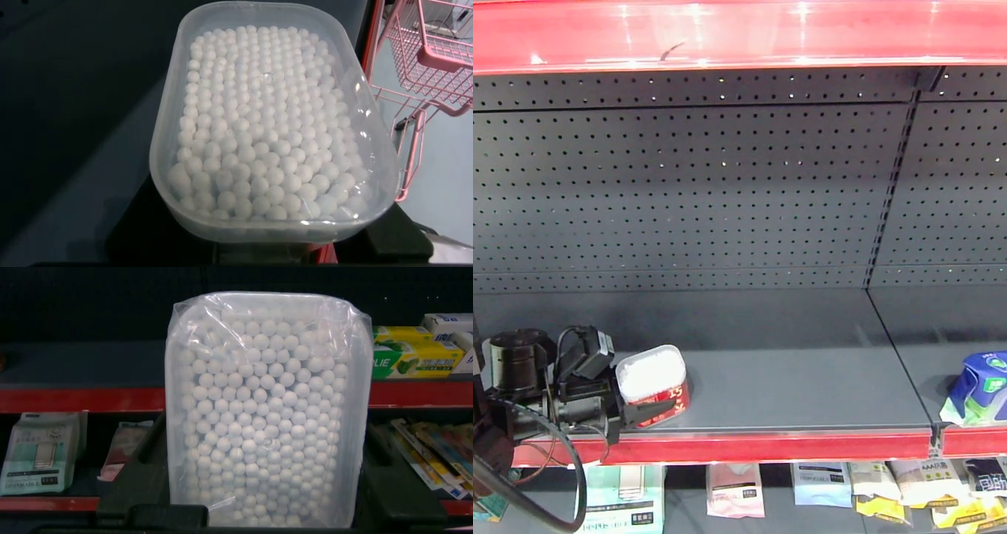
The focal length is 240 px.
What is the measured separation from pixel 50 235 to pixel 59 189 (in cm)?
2.6

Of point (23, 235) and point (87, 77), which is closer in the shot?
point (23, 235)

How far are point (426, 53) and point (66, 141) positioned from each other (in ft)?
2.310

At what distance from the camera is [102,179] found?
15.1cm

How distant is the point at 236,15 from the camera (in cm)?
12.5

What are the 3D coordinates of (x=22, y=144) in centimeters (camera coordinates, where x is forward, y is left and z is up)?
(16.1, 14.1, -0.4)

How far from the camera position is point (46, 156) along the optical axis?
0.519 feet

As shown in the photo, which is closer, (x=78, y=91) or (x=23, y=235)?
(x=23, y=235)

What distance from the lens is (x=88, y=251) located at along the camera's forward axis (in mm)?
132

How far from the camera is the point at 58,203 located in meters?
0.143

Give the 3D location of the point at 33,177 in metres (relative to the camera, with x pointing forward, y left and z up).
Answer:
(0.150, 0.124, -0.024)

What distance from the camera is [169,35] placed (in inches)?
9.34

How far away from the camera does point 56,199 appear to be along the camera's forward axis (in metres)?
0.144

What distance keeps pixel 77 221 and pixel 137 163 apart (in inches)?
1.78

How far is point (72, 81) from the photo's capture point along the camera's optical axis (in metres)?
0.192

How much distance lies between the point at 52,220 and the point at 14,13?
207mm

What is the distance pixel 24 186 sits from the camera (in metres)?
0.147

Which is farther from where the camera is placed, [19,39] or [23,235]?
[19,39]

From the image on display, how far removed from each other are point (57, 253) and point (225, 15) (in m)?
0.153

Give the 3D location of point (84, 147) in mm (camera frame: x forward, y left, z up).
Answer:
(163, 101, -6)

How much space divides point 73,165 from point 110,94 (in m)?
0.062
